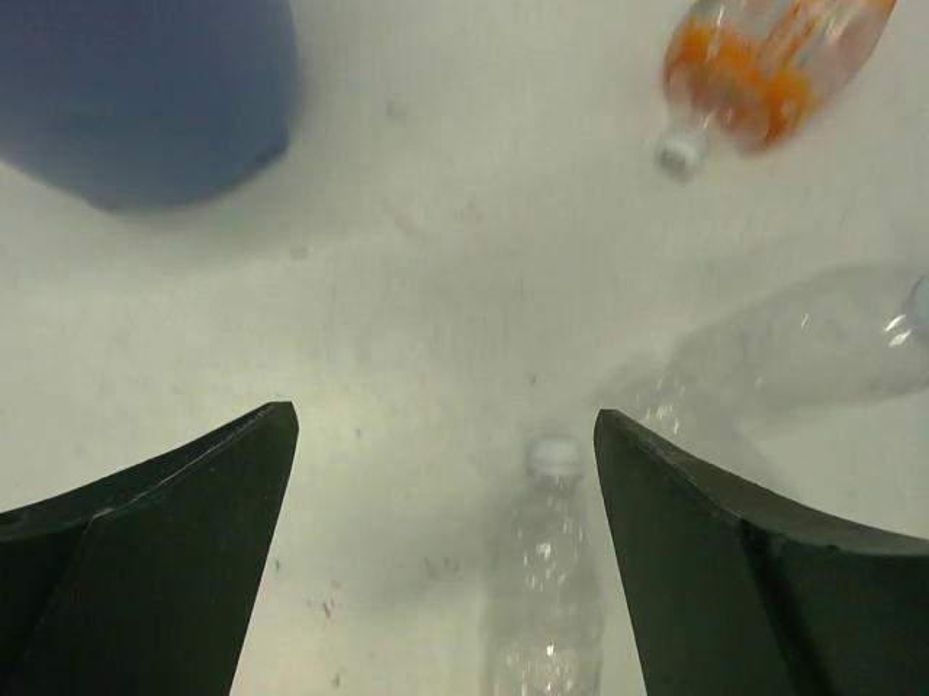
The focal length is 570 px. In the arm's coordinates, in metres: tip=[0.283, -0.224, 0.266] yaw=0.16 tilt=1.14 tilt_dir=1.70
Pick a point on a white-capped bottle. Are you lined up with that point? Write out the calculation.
White-capped bottle: pixel (545, 582)
Where the gripper would land if lowered straight down: (430, 469)
Offset right in the image ≈ 0.076 m
Offset up in the image ≈ -0.071 m
Image right, in the arm's axes = (cos(yaw), sin(yaw)) = (cos(0.16), sin(0.16)) = (0.987, 0.159)
Image up, in the arm's axes = (-sin(yaw), cos(yaw)) = (-0.159, 0.987)
Move = offset right × image right + offset up × image up = 0.076 × (0.987, 0.159) + (-0.071) × (-0.159, 0.987) = (0.086, -0.058) m
New position = tip + move = (0.283, -0.224) + (0.086, -0.058) = (0.369, -0.282) m
Length of the move = √(0.086² + (-0.058)²) = 0.104 m
Lined up (within 0.02 m)? 0.104 ≥ 0.02, so no
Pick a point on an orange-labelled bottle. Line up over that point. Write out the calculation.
Orange-labelled bottle: pixel (770, 60)
Where the gripper would land if lowered straight down: (430, 469)
Offset right in the image ≈ 0.221 m
Offset up in the image ≈ 0.270 m
Image right, in the arm's axes = (cos(yaw), sin(yaw)) = (cos(0.16), sin(0.16)) = (0.987, 0.159)
Image up, in the arm's axes = (-sin(yaw), cos(yaw)) = (-0.159, 0.987)
Move = offset right × image right + offset up × image up = 0.221 × (0.987, 0.159) + 0.270 × (-0.159, 0.987) = (0.175, 0.302) m
New position = tip + move = (0.283, -0.224) + (0.175, 0.302) = (0.458, 0.078) m
Length of the move = √(0.175² + 0.302²) = 0.349 m
Already lined up (within 0.02 m)? 0.349 ≥ 0.02, so no
